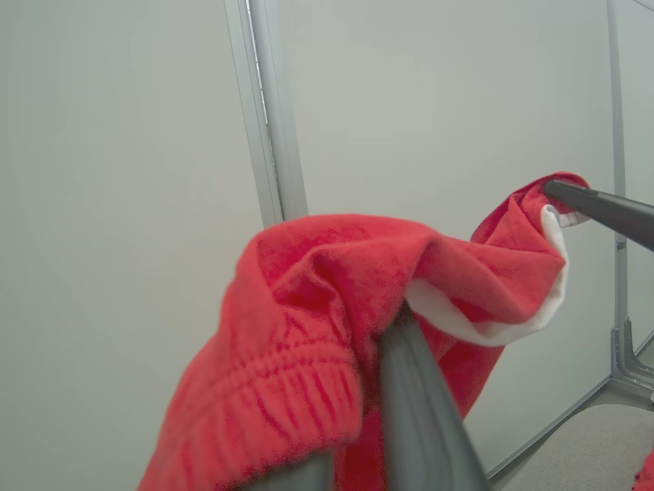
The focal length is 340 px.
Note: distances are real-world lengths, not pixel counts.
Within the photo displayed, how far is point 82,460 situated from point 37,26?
47.9cm

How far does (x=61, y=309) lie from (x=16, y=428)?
0.436 ft

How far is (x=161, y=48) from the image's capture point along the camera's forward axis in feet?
1.33

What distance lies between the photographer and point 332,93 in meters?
0.48

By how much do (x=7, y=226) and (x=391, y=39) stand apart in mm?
543

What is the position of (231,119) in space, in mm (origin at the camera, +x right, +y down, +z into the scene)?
(-123, -165, 447)

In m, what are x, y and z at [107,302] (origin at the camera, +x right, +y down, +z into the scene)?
(-0.253, 0.065, 0.414)

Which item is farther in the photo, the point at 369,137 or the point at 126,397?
the point at 369,137

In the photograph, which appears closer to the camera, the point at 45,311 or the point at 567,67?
the point at 45,311

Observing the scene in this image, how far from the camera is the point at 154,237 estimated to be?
429mm

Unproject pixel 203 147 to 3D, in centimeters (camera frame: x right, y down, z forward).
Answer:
(-15.5, -12.5, 43.9)

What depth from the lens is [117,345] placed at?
0.42 m

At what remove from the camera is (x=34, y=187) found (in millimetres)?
376

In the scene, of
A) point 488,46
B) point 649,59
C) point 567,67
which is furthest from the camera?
point 649,59

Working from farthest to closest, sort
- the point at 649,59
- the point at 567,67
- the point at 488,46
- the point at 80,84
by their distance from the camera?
the point at 649,59
the point at 567,67
the point at 488,46
the point at 80,84

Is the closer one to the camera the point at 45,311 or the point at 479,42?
the point at 45,311

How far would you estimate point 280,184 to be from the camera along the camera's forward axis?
1.568 feet

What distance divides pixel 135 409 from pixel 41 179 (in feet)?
0.94

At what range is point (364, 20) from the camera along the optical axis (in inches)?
19.08

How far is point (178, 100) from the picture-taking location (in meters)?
0.42

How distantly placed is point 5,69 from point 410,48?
20.09 inches

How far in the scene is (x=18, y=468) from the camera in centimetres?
38.0

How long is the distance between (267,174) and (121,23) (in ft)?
0.76
